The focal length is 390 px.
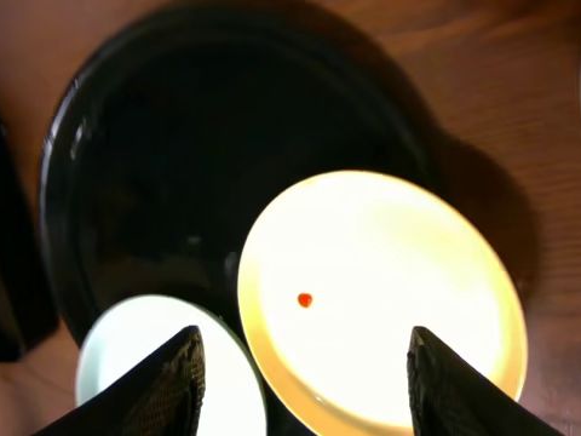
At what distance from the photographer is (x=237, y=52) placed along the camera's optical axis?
0.27 m

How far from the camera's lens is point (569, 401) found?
0.756 ft

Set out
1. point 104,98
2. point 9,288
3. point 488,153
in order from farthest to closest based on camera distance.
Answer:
point 9,288, point 104,98, point 488,153

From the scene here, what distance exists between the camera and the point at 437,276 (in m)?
0.24

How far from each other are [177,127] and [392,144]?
0.541ft

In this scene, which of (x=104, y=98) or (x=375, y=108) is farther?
(x=104, y=98)

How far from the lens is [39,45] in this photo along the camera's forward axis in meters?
0.35

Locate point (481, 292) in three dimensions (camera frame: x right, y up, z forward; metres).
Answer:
(0.110, -0.043, 0.224)

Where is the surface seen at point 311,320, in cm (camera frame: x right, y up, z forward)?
(1.5, -7.3, 28.1)

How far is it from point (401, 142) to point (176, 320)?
23.5 centimetres

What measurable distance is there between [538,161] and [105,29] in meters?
0.33

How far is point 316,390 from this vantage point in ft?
0.94

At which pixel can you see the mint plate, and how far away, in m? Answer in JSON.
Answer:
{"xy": [136, 342], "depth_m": 0.355}

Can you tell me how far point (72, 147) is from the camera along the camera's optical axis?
34.2cm

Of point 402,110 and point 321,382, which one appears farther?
point 321,382

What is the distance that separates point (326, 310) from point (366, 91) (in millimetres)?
148

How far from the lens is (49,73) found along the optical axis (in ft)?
1.17

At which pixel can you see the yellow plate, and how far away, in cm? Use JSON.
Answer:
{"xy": [384, 296], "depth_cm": 25.6}

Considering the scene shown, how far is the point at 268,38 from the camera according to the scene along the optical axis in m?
0.25
